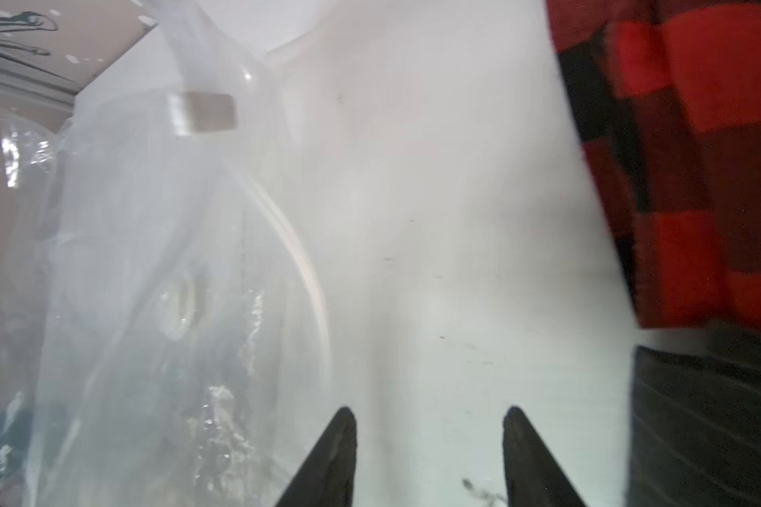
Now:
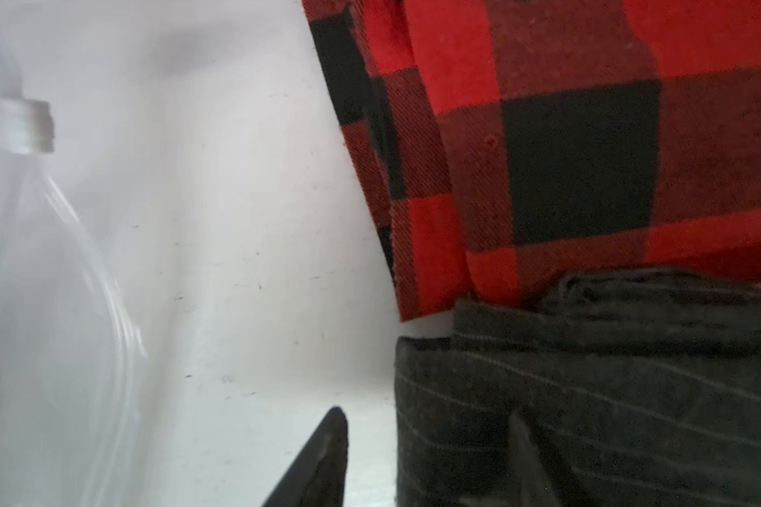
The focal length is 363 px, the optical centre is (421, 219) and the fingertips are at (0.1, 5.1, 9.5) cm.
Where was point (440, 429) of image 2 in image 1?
[688, 445]
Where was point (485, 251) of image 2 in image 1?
[754, 272]
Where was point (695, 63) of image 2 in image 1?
out of view
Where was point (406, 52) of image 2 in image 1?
[662, 74]
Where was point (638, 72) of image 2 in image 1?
out of view
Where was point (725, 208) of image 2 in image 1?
out of view
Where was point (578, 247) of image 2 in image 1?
out of view
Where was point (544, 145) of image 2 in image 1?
out of view
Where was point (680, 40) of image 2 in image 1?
out of view
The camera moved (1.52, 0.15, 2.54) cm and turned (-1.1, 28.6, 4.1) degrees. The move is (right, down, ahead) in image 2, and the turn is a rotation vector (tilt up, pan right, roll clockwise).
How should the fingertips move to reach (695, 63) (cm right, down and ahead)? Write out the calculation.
Match in image 1: out of view, so can't triangulate
Estimated depth ~ 9.5 cm
Right of the camera ~ 7.1 cm
Down from the camera ~ -3.8 cm
From the fingertips = (right, down, depth) - fingertips = (7.1, -3.8, 9.5) - (0.1, 5.1, 9.5) = (7.0, -8.9, 0.0) cm
Between the fingers? no
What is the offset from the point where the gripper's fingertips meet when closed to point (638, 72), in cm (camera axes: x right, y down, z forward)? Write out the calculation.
Match in image 1: out of view, so can't triangulate
Estimated depth ~ 9.4 cm
Right of the camera ~ 5.6 cm
Down from the camera ~ -3.6 cm
From the fingertips = (right, down, depth) - fingertips = (5.6, -3.6, 9.4) - (0.1, 5.1, 9.5) = (5.5, -8.7, -0.1) cm
Between the fingers? no
